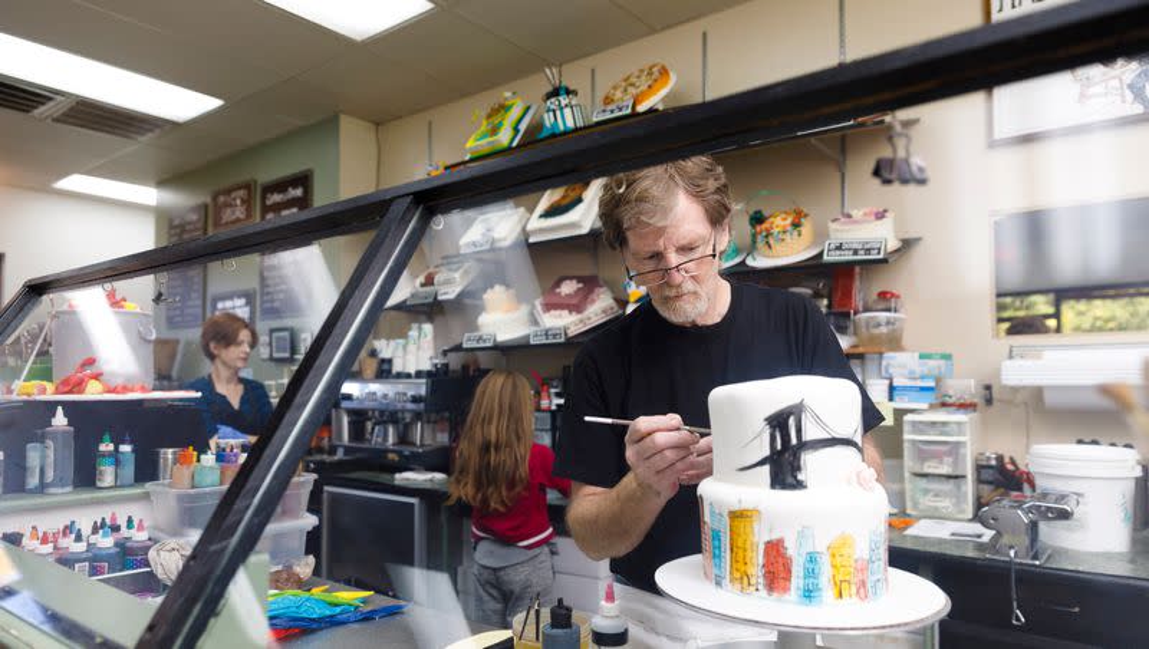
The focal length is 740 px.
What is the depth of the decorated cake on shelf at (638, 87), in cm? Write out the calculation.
Edges: (603, 106), (671, 68)
Actual span ≈ 36.3 cm
Apparent span = √((671 - 603)² + (106 - 68)²) = 78 px
Distance from the camera = focal length × actual span / apparent span = 740 × 36.3 / 78 = 344.4 cm
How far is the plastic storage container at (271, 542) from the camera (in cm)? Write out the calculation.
Edges: (170, 538), (318, 518)
Actual span ≈ 23.5 cm
Apparent span = √((318 - 170)² + (538 - 518)²) = 149 px
Distance from the camera = focal length × actual span / apparent span = 740 × 23.5 / 149 = 116.7 cm
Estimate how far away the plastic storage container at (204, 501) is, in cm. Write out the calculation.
Edges: (150, 509), (309, 500)
Actual span ≈ 28.4 cm
Apparent span = √((309 - 150)² + (509 - 500)²) = 159 px
Distance from the camera = focal length × actual span / apparent span = 740 × 28.4 / 159 = 132.2 cm
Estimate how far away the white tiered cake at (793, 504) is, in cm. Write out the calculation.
Edges: (793, 375), (793, 602)
Actual span ≈ 27.2 cm
Apparent span = 602 - 375 = 227 px
Distance from the camera = focal length × actual span / apparent span = 740 × 27.2 / 227 = 88.7 cm
